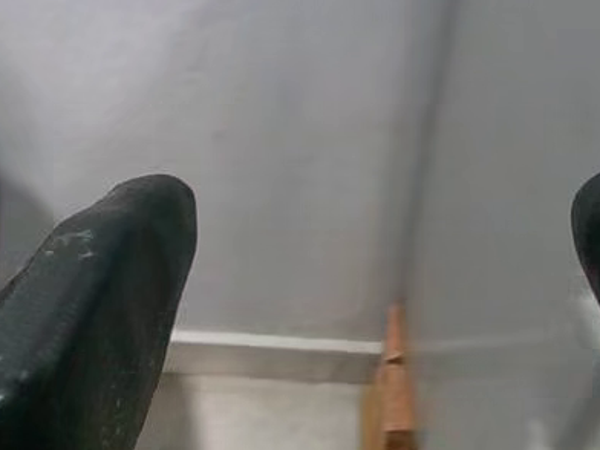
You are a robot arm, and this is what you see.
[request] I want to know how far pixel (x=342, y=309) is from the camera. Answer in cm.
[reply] Close to 91.9 centimetres.
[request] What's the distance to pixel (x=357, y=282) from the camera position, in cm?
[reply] Its depth is about 88.6 centimetres.
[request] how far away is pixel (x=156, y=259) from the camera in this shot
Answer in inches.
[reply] Pixel (x=156, y=259) sits about 3.3 inches away.
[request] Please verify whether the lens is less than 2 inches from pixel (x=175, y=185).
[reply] no
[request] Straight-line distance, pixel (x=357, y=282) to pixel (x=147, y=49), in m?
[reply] The distance is about 0.421 metres.
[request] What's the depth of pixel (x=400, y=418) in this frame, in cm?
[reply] Its depth is about 76.2 centimetres.
